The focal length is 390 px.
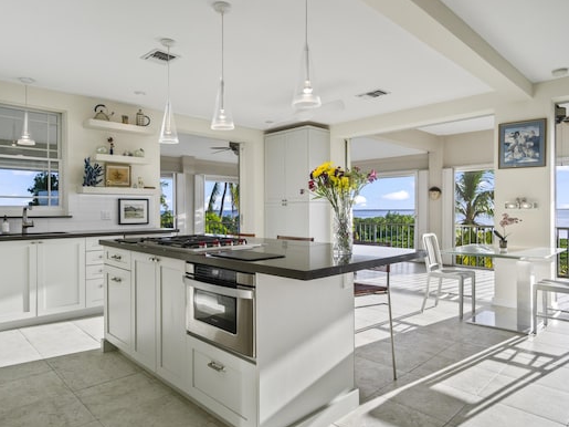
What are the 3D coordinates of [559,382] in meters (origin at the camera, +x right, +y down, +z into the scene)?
(1.82, 1.12, 2.67)

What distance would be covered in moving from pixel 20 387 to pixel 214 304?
160cm

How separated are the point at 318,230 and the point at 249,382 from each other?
4689 millimetres

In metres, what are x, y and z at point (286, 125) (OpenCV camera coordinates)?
(0.03, -1.48, 6.62)

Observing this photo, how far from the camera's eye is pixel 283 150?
6618 mm

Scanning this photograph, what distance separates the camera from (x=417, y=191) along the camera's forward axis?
8.72m

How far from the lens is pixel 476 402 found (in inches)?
94.4

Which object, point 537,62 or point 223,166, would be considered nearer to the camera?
point 537,62

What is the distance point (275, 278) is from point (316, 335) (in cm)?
44

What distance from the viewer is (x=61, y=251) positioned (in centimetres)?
405

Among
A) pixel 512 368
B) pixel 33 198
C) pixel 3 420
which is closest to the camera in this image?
pixel 3 420

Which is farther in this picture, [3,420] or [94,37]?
[94,37]

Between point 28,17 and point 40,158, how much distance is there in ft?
7.09

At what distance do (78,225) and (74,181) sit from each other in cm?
52

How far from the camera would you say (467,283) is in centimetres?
600

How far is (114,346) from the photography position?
3217 millimetres

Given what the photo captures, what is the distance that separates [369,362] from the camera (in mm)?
2987

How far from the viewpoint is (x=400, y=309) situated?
14.9ft

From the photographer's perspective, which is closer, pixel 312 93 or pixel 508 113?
pixel 312 93

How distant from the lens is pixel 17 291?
3805 mm

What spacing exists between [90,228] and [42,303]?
1.14 metres

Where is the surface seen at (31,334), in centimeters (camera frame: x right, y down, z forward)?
(-236, 113, 365)

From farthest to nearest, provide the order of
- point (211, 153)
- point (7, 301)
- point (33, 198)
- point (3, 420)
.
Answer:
1. point (211, 153)
2. point (33, 198)
3. point (7, 301)
4. point (3, 420)
